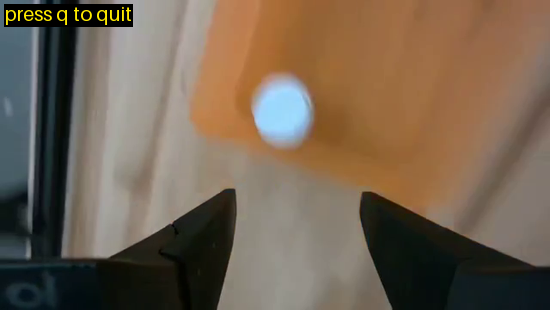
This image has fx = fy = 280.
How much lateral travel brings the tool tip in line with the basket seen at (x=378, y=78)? Right: 7.2 centimetres
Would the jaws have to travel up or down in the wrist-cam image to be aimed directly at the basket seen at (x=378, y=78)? Up
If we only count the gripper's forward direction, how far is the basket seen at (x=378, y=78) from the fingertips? 13.7 centimetres
